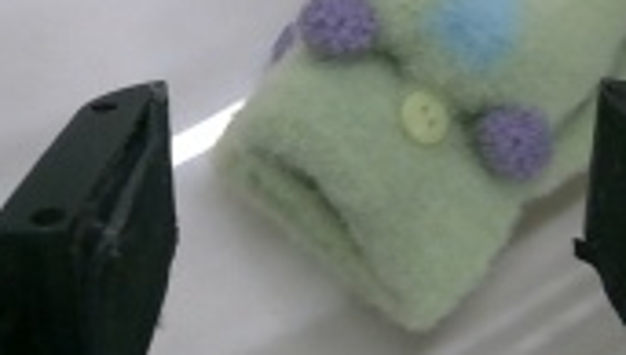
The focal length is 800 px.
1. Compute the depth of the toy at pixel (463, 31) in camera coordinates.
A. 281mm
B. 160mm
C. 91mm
B
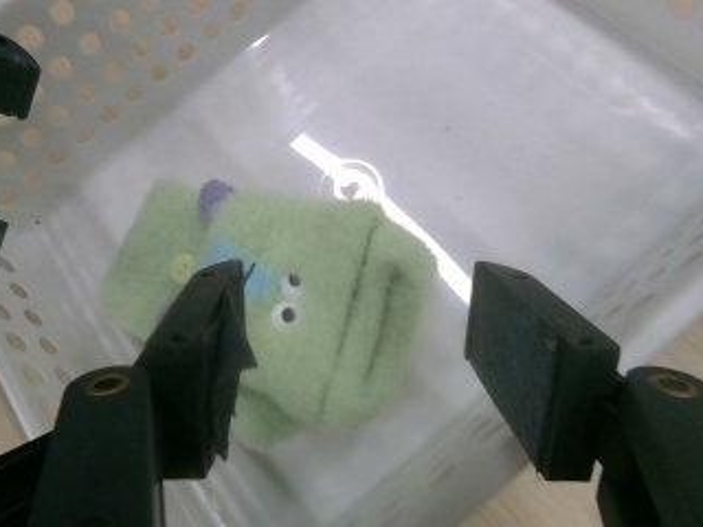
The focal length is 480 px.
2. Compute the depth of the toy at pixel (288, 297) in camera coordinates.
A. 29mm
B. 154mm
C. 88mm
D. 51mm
B
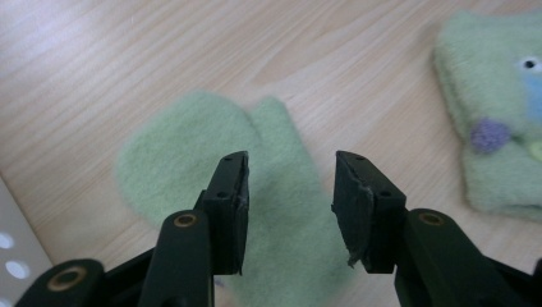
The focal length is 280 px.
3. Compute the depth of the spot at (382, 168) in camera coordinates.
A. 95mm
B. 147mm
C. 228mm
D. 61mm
B
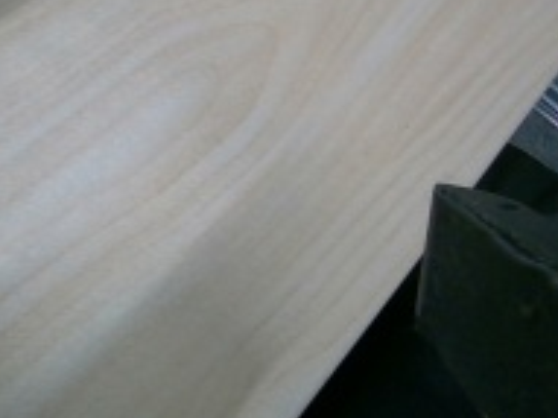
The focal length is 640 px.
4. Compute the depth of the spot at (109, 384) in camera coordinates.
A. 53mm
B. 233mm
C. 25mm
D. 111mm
D
